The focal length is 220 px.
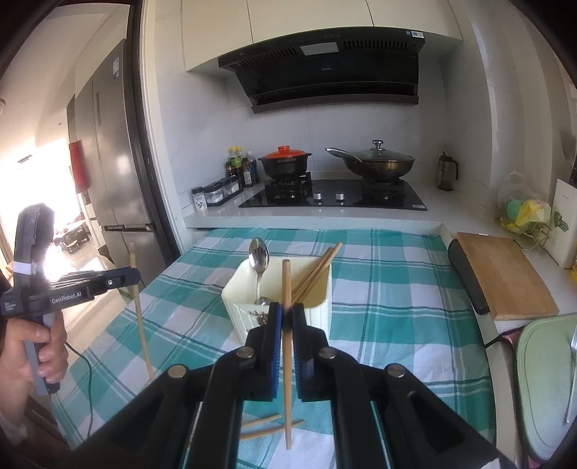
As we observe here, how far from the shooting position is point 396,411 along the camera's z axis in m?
0.046

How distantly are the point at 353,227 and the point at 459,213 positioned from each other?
1.402 ft

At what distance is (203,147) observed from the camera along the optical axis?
1001 millimetres

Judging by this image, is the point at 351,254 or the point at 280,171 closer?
the point at 351,254

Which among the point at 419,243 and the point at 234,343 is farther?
the point at 419,243

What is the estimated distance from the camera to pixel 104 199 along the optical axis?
1047 millimetres

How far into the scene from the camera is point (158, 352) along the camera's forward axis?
14.61 inches

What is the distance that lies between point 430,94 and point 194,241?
1.440 meters

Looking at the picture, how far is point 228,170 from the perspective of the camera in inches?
46.93

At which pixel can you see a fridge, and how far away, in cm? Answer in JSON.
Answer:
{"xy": [108, 152], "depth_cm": 83.1}

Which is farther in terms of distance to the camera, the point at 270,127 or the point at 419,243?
the point at 270,127

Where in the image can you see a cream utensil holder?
(237, 299)

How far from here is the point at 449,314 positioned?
13.72 inches

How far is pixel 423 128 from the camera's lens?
2.855 feet

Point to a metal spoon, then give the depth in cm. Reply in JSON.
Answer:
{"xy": [260, 258], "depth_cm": 39.6}

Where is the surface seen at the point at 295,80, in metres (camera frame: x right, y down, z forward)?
(0.053, -0.823, 0.846)

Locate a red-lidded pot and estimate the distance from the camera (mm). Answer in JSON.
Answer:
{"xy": [284, 162], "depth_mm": 906}

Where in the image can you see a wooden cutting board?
[505, 274]

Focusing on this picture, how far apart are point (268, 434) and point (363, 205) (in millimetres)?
746

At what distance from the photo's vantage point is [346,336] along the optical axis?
0.368 meters

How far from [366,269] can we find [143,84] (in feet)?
3.480

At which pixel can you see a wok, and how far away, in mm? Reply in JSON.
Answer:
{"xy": [379, 164], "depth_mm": 727}

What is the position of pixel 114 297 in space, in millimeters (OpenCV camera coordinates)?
(-1839, 515, 1835)
